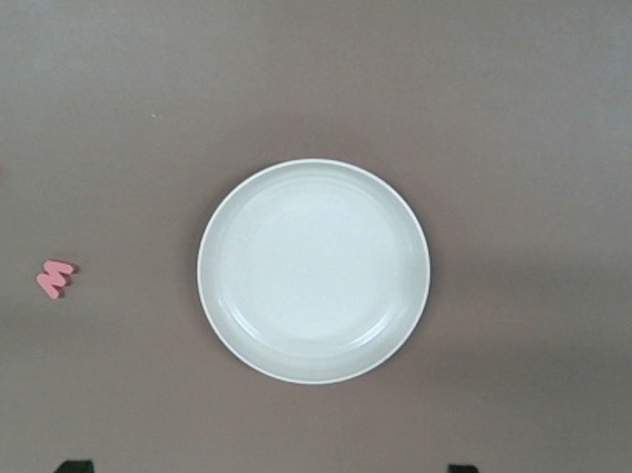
distance camera point [261, 353]
Options: 104.0 cm | 27.3 cm | 53.3 cm
-> 53.3 cm
Distance of point [591, 222] from the lens?
Options: 52.5 cm | 106.5 cm
-> 52.5 cm
Distance from camera to point [359, 301]: does it exceed 110 cm?
Options: No | Yes
-> No
So is point [537, 405] further from the camera than 27 cm, would you say?
Options: Yes | No
-> Yes
Estimate depth: point [207, 369].
Options: 91.6 cm | 55.2 cm
-> 55.2 cm
What's the range from the camera to point [187, 227]?
Options: 24.0 cm | 52.6 cm
-> 52.6 cm
82 cm — is point [358, 238] closer than that to the camera?
Options: No | Yes
-> Yes
